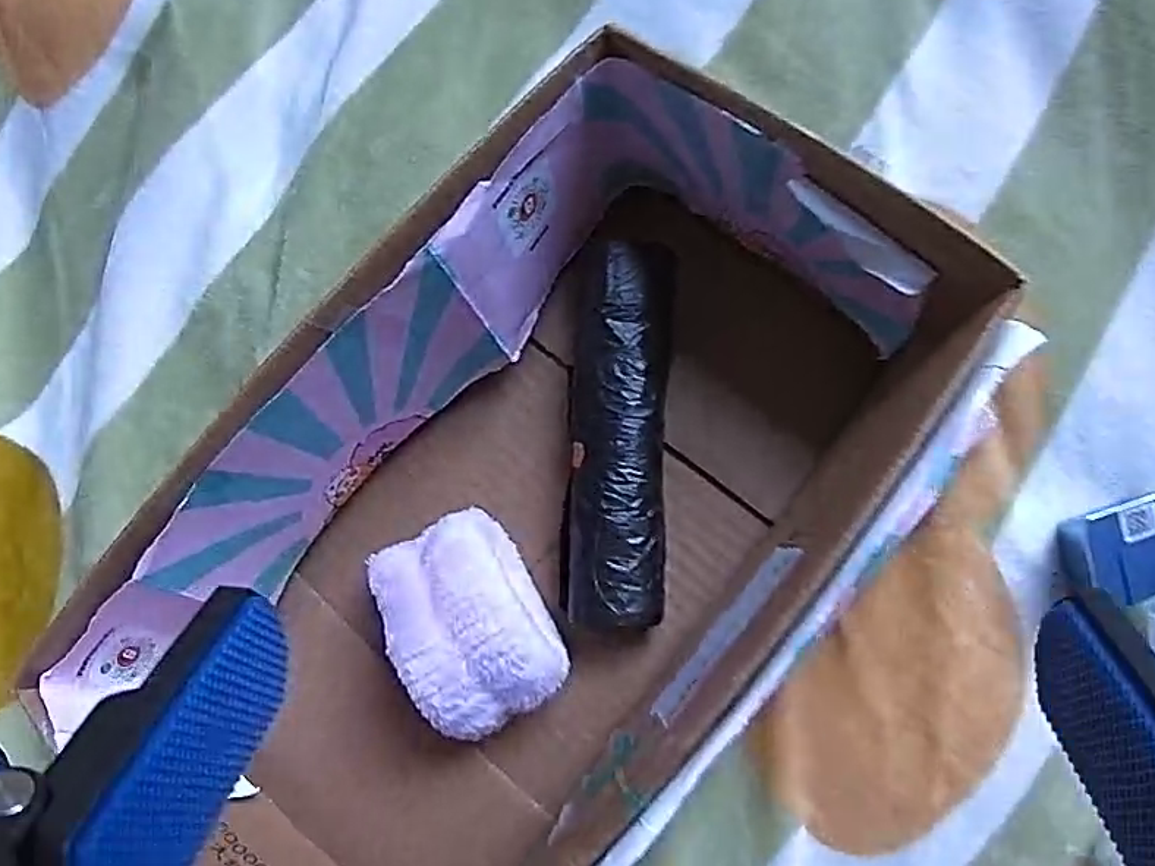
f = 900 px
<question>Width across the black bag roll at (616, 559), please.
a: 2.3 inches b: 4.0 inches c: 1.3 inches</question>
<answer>c</answer>
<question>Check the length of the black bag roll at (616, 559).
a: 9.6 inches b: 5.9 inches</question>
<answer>b</answer>
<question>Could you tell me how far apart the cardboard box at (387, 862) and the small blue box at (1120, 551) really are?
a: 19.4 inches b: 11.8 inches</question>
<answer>b</answer>
